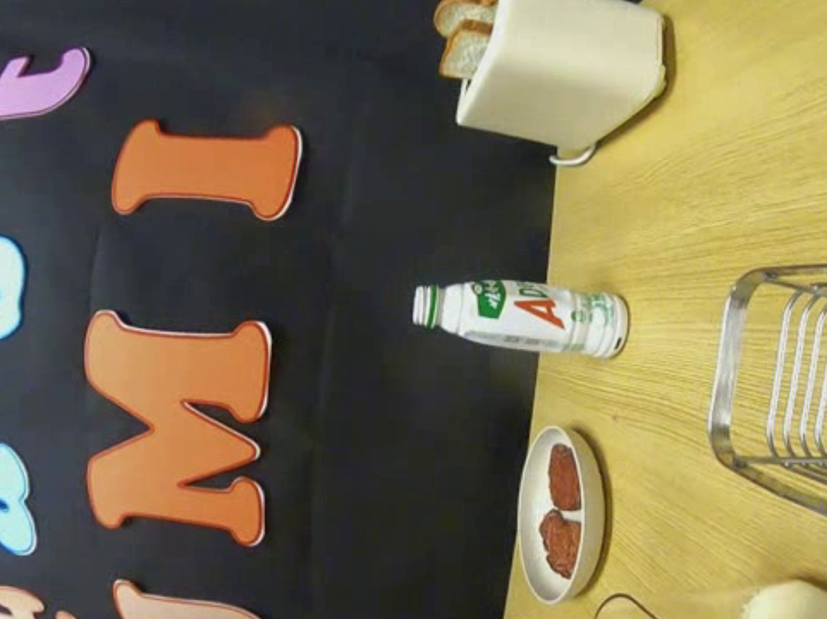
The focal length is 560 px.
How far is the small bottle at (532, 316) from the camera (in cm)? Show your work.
Real size: about 19.6 cm
Opposite edges: (415, 302), (626, 328)
Size in pixels = sqrt((626 - 415)^2 + (328 - 302)^2) = 213 px
Distance = focal length * real size / size in pixels = 560 * 19.6 / 213 = 51.5 cm
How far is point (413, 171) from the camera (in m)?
0.786
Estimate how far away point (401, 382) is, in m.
0.822
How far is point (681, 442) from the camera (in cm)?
41.5
